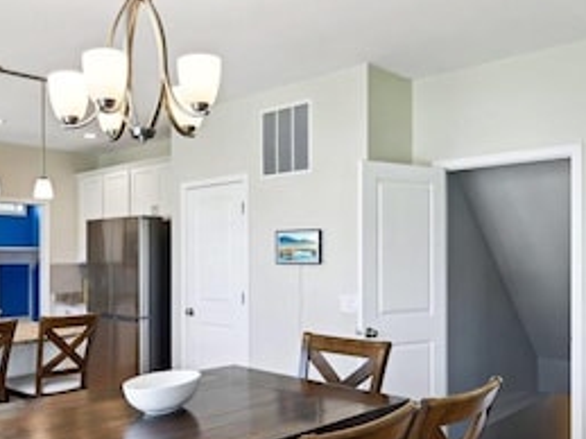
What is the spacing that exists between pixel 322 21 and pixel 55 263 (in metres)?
4.62

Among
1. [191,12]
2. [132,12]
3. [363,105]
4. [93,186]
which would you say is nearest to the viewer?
[132,12]

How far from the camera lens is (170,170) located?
548 cm

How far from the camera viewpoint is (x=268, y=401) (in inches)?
90.6

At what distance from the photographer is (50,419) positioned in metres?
1.90

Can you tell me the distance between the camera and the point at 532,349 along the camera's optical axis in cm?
615

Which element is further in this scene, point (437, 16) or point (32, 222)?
point (32, 222)

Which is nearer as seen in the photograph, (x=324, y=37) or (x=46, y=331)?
(x=46, y=331)

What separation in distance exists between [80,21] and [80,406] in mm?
2055

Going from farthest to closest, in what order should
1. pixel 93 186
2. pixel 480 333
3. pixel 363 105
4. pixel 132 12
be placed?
pixel 93 186 → pixel 480 333 → pixel 363 105 → pixel 132 12

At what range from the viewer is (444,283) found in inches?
175

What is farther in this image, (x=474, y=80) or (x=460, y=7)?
(x=474, y=80)

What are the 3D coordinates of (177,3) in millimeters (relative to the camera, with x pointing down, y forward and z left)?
(-1066, 3039, 591)

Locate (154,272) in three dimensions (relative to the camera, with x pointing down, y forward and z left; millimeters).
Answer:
(471, 5322, 1248)

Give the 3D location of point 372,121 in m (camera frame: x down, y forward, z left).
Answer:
(-0.64, 4.24, -0.47)

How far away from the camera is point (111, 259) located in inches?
216

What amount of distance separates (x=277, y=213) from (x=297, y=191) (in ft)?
0.77

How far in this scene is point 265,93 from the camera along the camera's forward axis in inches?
186

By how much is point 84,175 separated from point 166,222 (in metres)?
1.86

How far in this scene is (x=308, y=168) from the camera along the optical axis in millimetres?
4460

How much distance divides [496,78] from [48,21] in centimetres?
279

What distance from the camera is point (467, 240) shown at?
16.9ft

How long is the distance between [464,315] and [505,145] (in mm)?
1464
